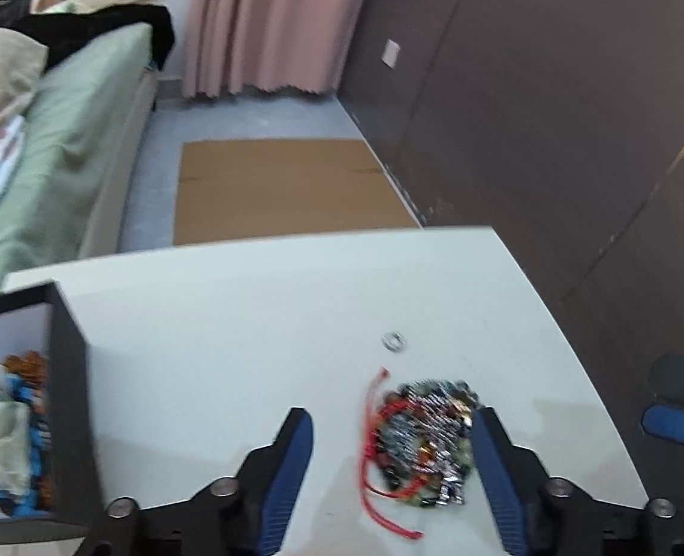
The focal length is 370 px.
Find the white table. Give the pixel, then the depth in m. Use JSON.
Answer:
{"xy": [243, 322], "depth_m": 0.224}

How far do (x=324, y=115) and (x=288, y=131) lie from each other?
23.9 centimetres

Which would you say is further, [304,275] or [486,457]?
[304,275]

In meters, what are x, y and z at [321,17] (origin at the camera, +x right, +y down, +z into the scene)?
(-0.119, -1.057, 1.225)

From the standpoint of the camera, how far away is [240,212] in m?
0.968

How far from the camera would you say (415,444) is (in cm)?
18.0

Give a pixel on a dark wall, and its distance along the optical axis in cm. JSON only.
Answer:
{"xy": [566, 82], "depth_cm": 54.3}

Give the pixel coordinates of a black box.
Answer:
(68, 382)

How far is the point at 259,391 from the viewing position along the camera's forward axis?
7.71 inches

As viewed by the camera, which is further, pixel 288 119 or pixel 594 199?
pixel 288 119

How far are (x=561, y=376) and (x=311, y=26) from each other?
153.5 centimetres

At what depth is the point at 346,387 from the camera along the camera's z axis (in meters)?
0.208

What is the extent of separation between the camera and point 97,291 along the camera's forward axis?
0.215m

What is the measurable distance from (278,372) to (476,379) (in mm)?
128

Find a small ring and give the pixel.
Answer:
[394,340]

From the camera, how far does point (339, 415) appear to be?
195 millimetres

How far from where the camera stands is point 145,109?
1000 millimetres

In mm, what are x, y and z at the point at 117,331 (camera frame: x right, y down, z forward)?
(-143, 29, 200)

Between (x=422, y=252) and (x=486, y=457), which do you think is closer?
(x=486, y=457)

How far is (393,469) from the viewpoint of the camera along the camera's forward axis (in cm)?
17.5

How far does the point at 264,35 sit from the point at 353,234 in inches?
54.95
